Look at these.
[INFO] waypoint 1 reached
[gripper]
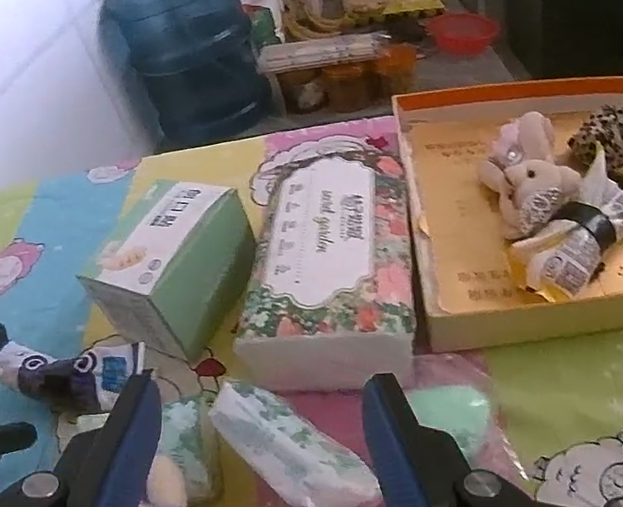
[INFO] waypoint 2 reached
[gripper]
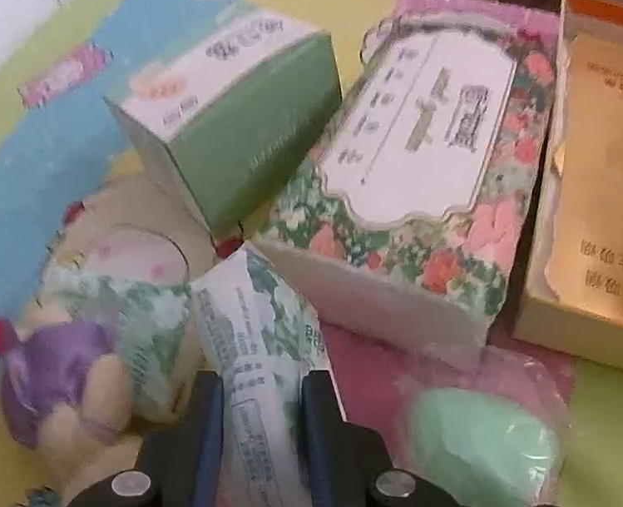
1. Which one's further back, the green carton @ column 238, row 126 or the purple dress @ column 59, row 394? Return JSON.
{"estimate": "green carton"}
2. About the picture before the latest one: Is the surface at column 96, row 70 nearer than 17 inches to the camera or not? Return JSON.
{"estimate": false}
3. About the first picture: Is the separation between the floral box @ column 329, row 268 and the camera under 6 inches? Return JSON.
{"estimate": false}
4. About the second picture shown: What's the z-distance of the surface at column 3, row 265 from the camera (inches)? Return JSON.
{"estimate_in": 10.2}
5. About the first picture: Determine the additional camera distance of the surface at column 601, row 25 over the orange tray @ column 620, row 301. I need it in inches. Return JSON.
{"estimate_in": 55.1}
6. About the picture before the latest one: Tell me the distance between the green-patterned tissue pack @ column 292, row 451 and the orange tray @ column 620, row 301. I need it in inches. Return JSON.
{"estimate_in": 7.2}
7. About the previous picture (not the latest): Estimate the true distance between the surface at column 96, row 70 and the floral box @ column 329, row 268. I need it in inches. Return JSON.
{"estimate_in": 31.9}
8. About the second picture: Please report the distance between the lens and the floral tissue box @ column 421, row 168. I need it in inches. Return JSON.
{"estimate_in": 6.6}
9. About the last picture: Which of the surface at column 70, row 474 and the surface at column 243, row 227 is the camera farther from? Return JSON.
{"estimate": "surface at column 243, row 227"}
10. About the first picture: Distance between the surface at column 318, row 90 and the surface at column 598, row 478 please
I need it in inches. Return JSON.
{"estimate_in": 37.3}
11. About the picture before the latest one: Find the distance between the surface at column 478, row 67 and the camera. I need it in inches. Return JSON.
{"estimate_in": 41.7}
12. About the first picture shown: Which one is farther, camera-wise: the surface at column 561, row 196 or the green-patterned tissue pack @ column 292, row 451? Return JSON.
{"estimate": "surface at column 561, row 196"}
